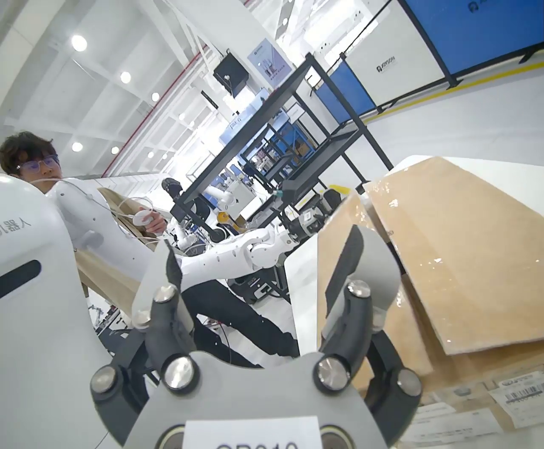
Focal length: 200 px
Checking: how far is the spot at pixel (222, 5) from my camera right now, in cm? I'd estimate 300 cm.
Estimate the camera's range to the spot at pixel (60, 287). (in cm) That's 29 cm.
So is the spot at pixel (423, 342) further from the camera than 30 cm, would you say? Nope
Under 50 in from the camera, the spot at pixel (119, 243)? Yep
